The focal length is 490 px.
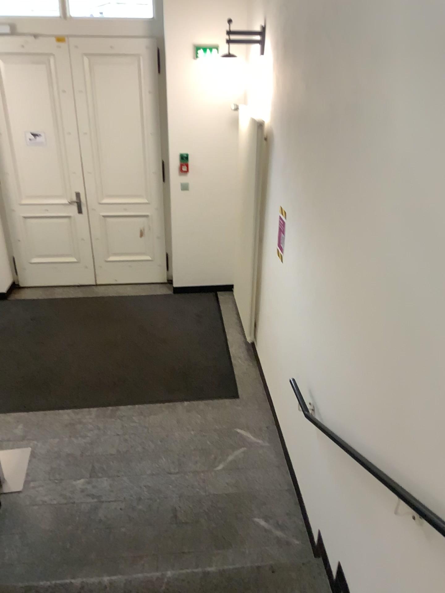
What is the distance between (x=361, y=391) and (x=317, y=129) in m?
1.42

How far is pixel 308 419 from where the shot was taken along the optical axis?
9.92 feet

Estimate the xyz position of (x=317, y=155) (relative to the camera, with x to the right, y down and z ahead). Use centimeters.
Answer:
(52, -73, 269)

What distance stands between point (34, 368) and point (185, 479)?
1955 millimetres

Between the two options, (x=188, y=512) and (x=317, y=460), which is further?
(x=188, y=512)

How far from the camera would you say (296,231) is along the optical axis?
10.4 feet

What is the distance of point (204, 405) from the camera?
4098mm

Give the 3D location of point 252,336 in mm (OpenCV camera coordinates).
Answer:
(307, 453, 4867)

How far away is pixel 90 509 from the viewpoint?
316cm

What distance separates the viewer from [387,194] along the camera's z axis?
1803 mm

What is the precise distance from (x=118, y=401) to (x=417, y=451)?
2.95 m

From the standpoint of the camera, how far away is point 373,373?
1978 mm

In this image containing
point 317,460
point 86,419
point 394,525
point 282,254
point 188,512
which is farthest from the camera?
point 86,419

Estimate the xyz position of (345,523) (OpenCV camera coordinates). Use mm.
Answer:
(599, 1130, 2385)

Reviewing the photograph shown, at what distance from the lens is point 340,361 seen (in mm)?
2398

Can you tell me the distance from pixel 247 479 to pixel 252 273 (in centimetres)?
186

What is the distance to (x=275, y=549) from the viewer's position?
2889 mm

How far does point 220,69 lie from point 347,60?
6.85 ft

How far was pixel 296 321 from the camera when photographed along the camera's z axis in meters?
3.26

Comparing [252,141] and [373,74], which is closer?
[373,74]

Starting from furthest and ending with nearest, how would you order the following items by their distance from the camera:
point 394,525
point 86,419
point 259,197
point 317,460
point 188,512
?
point 259,197 > point 86,419 > point 188,512 > point 317,460 > point 394,525

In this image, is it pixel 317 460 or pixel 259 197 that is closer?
pixel 317 460

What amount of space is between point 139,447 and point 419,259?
2.75m
